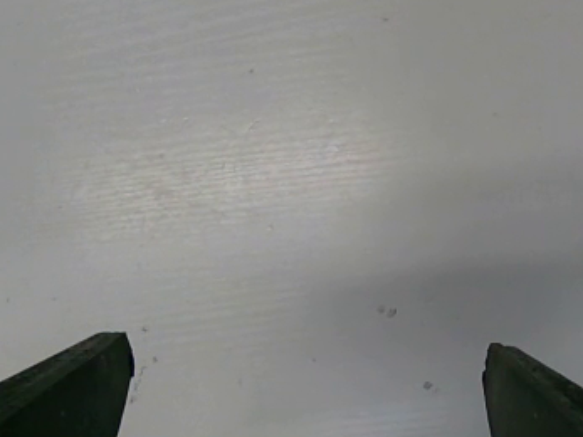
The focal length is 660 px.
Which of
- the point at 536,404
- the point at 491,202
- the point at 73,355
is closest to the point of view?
the point at 536,404

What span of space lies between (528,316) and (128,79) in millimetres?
215

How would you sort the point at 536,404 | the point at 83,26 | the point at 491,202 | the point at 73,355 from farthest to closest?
the point at 83,26, the point at 491,202, the point at 73,355, the point at 536,404

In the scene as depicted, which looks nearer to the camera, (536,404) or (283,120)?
(536,404)

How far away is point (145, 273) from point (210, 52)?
0.107m

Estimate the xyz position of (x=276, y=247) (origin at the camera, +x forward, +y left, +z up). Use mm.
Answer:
(311, 7, -14)

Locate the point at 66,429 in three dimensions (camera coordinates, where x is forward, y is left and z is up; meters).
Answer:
(0.115, 0.040, -0.037)

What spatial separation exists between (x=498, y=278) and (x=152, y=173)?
16.8 centimetres

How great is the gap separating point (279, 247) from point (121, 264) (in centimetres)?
7.7

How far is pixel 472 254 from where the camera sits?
29.8cm

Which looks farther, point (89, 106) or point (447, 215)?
point (89, 106)

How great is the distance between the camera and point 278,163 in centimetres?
30.9

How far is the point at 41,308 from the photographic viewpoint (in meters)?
0.329

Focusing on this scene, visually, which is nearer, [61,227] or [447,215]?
[447,215]

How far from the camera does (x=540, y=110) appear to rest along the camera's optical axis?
0.291 m

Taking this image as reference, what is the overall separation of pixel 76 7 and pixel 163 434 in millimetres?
207

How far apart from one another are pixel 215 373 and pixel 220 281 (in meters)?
0.045

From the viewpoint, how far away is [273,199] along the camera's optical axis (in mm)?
310

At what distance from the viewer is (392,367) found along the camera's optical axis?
0.305 meters

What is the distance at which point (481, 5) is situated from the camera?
29.4cm

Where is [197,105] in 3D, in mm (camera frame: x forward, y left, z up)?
(314, 43, 52)

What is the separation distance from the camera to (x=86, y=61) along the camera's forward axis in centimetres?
32.1

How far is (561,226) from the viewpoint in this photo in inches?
11.47
